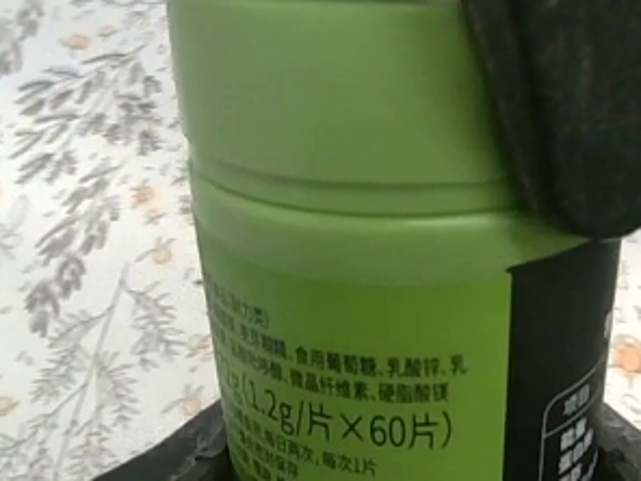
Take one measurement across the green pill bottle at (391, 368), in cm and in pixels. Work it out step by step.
Actual size ≈ 4.6 cm
Edges: (221, 393), (607, 338)
Apparent size = √((607 − 221)² + (393 − 338)²) = 390 px
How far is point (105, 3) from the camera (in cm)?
53.5
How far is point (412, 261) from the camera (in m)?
0.079
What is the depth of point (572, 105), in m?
0.066
